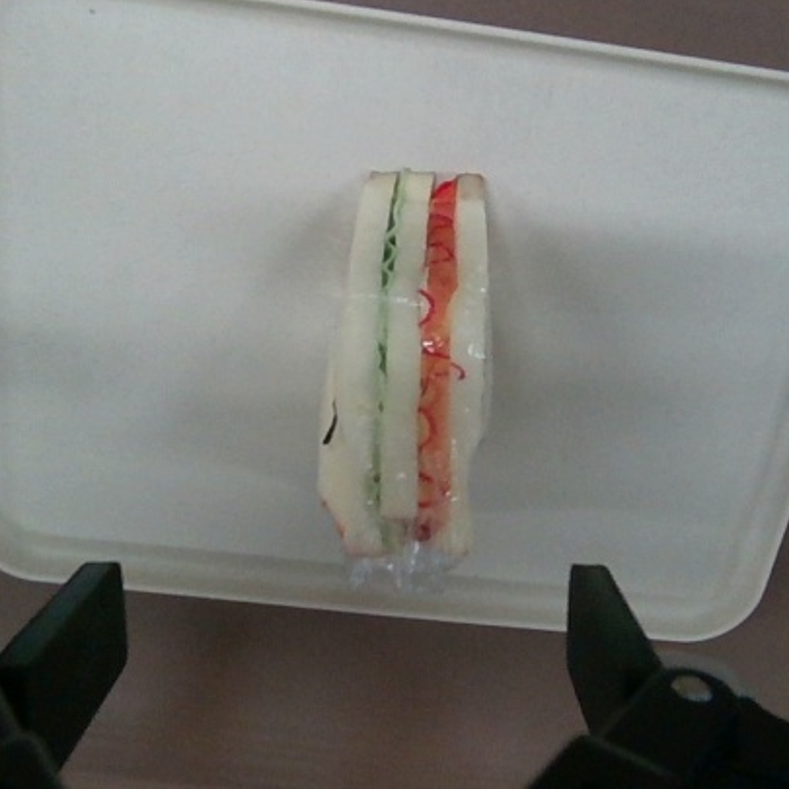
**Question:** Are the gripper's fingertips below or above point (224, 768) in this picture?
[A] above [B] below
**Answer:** A

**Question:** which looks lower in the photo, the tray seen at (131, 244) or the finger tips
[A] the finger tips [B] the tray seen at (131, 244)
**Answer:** A

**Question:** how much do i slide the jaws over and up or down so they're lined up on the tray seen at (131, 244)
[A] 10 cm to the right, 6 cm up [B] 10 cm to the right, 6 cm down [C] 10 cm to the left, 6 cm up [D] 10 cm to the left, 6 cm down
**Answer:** C

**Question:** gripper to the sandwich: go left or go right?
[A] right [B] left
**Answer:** A

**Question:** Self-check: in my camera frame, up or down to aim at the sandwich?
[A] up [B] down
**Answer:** A

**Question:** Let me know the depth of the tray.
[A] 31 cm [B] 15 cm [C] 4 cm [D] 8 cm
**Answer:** A

